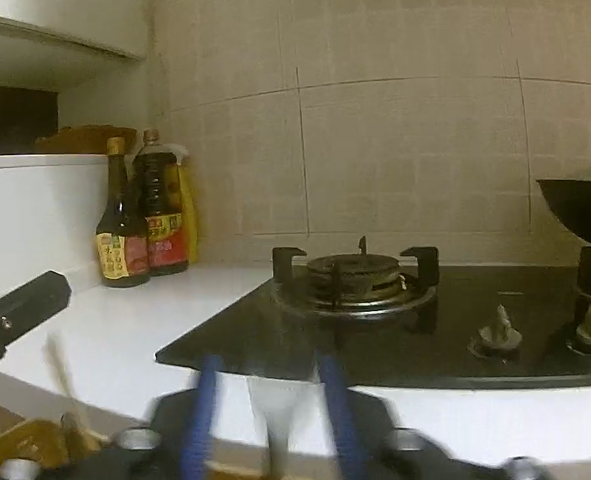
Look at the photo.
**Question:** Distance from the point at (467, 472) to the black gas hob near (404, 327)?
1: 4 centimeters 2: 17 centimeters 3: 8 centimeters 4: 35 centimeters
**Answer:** 4

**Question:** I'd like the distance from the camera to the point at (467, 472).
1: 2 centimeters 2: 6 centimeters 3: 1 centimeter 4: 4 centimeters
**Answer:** 2

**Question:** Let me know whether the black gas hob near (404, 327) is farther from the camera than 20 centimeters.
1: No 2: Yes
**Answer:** 2

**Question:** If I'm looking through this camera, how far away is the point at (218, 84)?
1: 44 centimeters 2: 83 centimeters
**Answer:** 2

